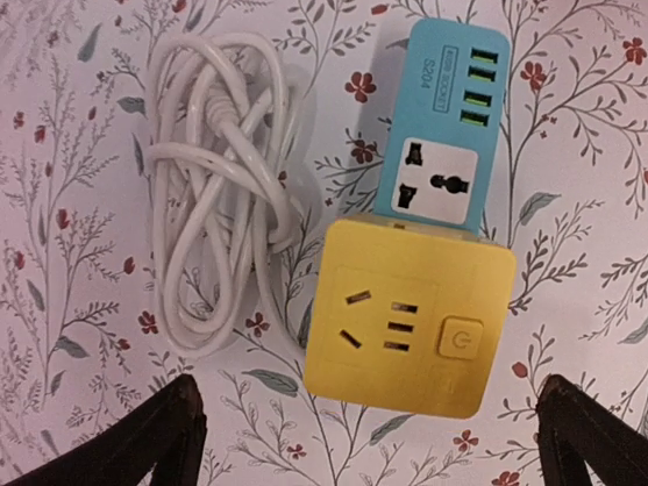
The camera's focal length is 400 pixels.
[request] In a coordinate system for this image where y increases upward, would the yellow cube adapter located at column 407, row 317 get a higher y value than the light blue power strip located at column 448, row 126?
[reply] No.
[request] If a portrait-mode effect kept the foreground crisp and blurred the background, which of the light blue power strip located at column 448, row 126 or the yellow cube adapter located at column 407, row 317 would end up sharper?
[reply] The yellow cube adapter.
